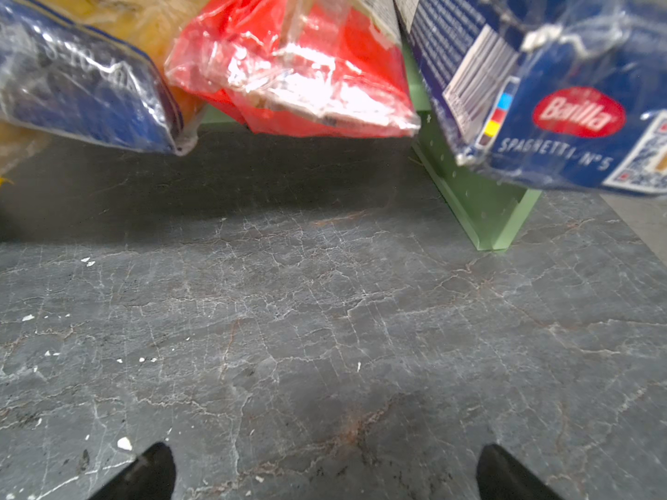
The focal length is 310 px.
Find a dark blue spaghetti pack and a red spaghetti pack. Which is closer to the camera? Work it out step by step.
Dark blue spaghetti pack: pixel (605, 95), depth ~ 7.9 cm
Red spaghetti pack: pixel (299, 66), depth ~ 10.0 cm
Depths: 7.9 < 10.0
Answer: dark blue spaghetti pack
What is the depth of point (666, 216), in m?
0.307
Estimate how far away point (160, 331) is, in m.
0.210
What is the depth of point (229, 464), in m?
0.161
